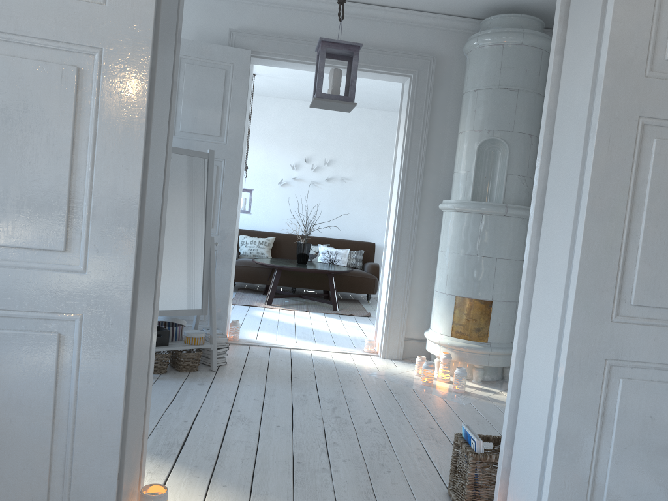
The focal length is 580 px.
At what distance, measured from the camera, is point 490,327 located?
14.0ft

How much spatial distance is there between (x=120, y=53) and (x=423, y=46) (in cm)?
360

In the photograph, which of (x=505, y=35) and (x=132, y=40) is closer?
(x=132, y=40)

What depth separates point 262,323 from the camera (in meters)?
5.78

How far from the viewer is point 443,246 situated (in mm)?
4484

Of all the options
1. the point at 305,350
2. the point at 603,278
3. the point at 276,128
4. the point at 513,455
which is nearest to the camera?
the point at 603,278

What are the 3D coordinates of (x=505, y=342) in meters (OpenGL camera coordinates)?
(1.28, -0.61, -4.31)

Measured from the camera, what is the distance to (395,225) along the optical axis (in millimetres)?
4769

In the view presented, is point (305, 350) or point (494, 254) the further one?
point (305, 350)

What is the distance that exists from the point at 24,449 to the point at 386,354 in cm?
348

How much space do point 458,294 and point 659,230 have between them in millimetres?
2641

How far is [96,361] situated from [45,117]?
0.67 m

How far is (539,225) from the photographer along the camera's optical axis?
205 cm

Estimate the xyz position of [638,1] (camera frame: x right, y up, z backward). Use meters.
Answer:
(0.87, 0.74, -1.65)

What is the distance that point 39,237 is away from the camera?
5.07ft

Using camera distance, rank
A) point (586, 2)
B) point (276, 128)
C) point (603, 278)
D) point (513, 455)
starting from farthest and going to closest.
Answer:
1. point (276, 128)
2. point (513, 455)
3. point (586, 2)
4. point (603, 278)

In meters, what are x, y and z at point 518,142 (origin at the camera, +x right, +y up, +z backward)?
(1.36, 0.87, -4.24)

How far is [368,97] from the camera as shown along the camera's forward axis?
25.9 feet

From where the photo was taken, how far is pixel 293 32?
15.1 ft

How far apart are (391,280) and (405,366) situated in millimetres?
707

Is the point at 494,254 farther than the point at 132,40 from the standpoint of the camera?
Yes

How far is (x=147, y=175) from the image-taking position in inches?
65.7

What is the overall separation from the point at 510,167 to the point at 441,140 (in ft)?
2.42
